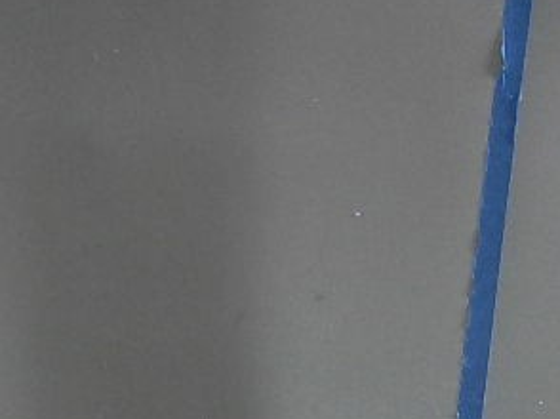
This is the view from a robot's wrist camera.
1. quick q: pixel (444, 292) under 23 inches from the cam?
yes
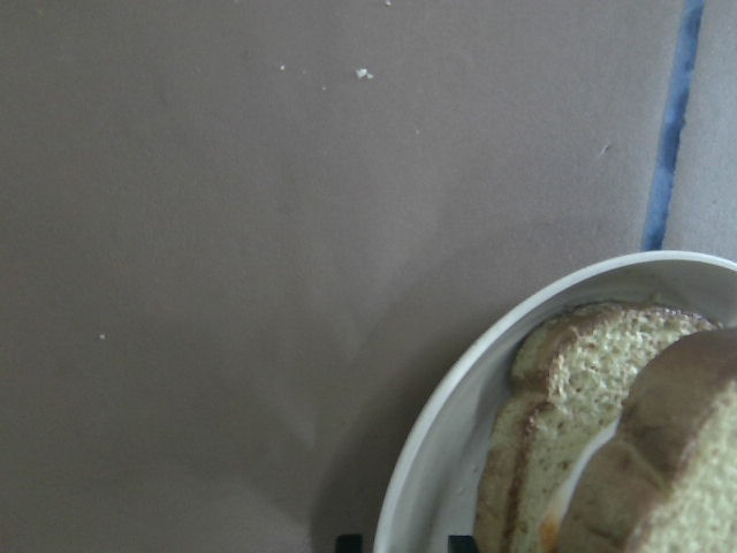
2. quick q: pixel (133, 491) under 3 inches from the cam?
no
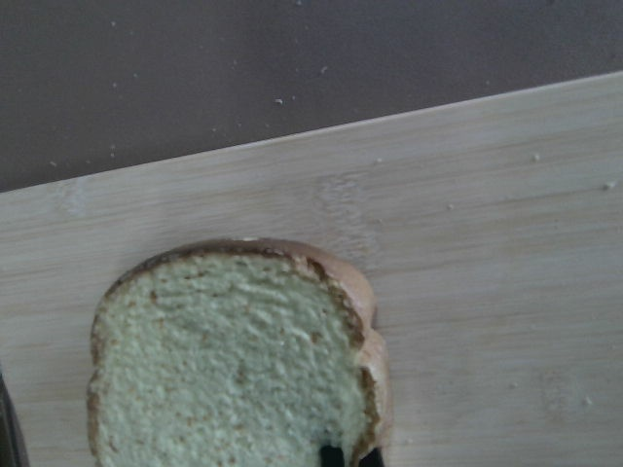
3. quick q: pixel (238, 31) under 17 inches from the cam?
yes
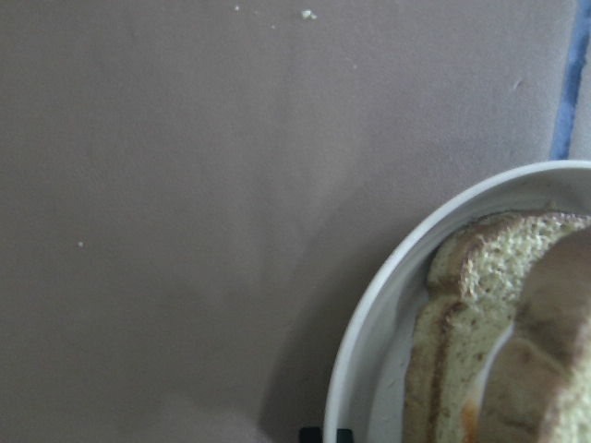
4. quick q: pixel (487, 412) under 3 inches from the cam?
no
